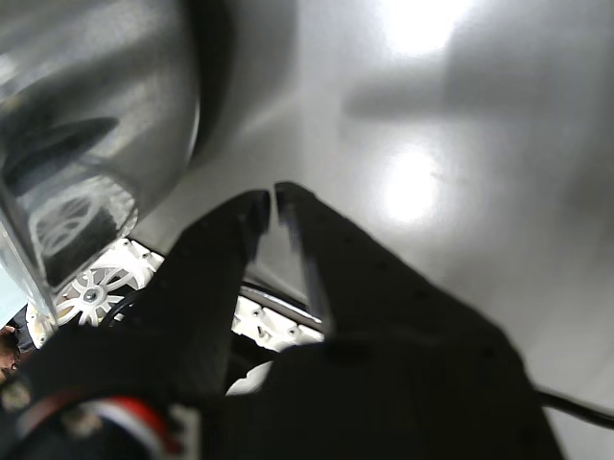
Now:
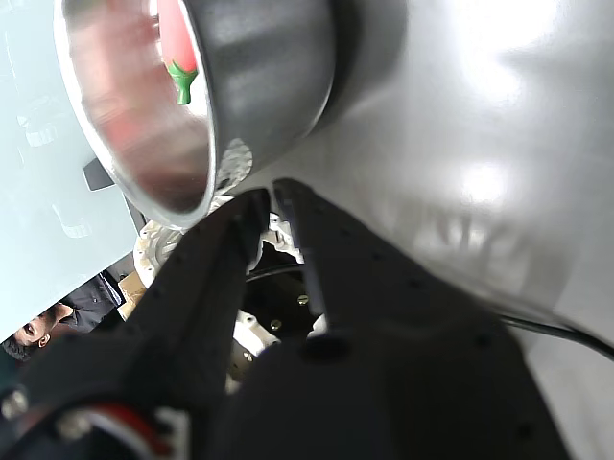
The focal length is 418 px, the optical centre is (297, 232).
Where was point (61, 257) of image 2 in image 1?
out of view
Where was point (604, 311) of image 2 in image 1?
[577, 377]
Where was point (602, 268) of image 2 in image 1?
[578, 337]
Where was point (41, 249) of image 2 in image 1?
out of view
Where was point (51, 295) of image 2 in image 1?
out of view
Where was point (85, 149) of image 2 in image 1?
out of view
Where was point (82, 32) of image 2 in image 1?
out of view
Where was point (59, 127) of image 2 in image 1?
out of view
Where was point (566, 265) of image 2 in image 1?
[530, 334]
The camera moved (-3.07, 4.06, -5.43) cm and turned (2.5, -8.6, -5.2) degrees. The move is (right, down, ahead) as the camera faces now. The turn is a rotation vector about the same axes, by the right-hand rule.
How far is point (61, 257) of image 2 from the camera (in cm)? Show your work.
Match in image 1: out of view, so can't triangulate
Depth by eye ≈ 53.6 cm
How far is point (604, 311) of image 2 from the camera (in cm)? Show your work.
Match in image 1: (577, 377)
Lens distortion: too large to triangulate
Depth by eye ≈ 17.3 cm
